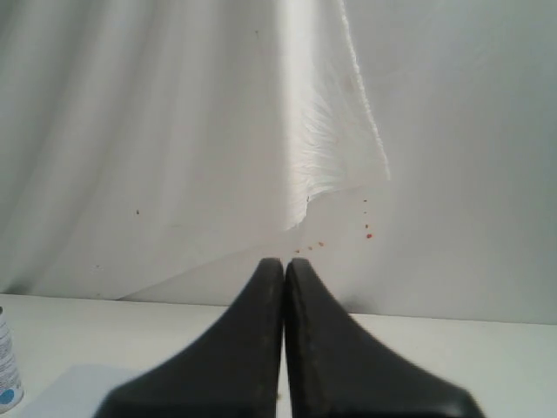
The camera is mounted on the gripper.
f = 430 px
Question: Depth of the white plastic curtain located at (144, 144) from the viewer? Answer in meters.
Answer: About 0.717 metres.

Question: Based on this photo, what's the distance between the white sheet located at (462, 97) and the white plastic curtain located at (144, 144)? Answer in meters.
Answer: Approximately 0.492 metres.

